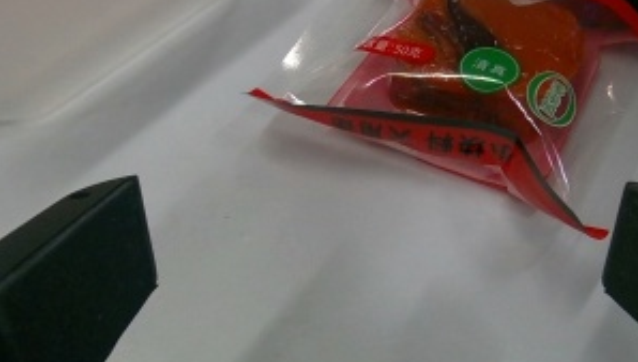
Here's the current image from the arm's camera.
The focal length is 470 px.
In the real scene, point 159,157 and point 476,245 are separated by 0.11 meters, point to point.
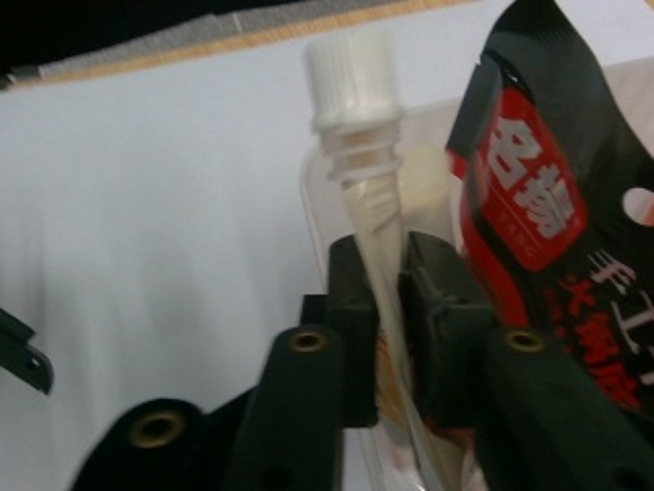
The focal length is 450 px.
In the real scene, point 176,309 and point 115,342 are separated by 0.03 meters, point to point.
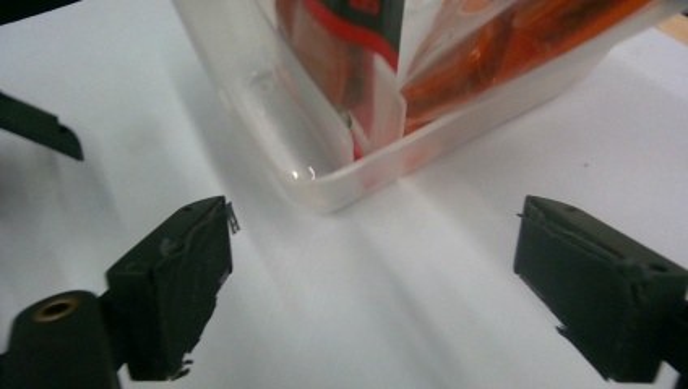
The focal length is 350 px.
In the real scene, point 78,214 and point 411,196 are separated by 0.20 meters, point to point.
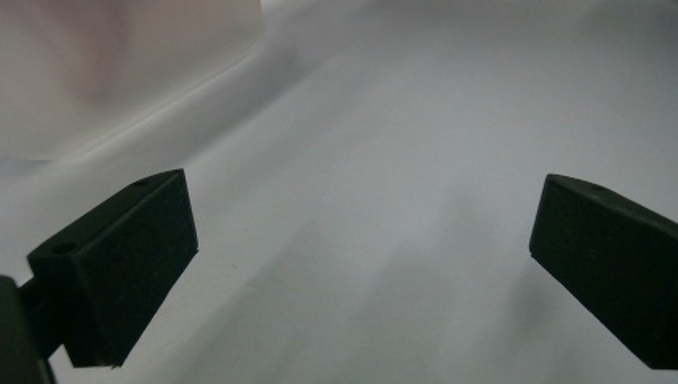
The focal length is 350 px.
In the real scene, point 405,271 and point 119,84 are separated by 0.14 meters, point to point.
